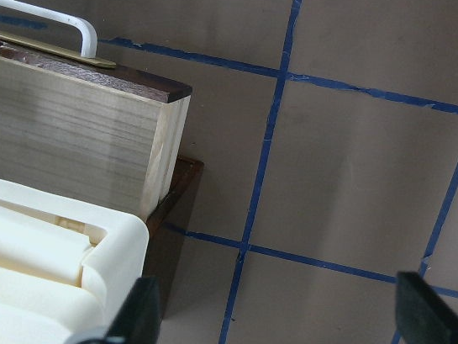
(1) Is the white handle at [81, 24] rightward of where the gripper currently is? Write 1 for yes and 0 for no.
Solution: 0
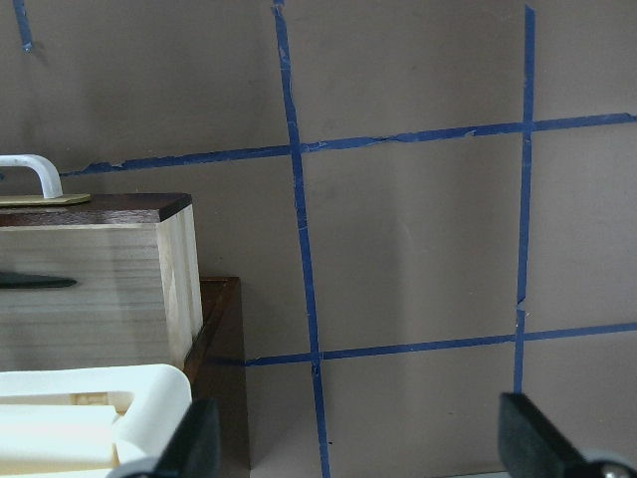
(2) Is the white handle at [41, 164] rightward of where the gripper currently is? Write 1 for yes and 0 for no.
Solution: 0
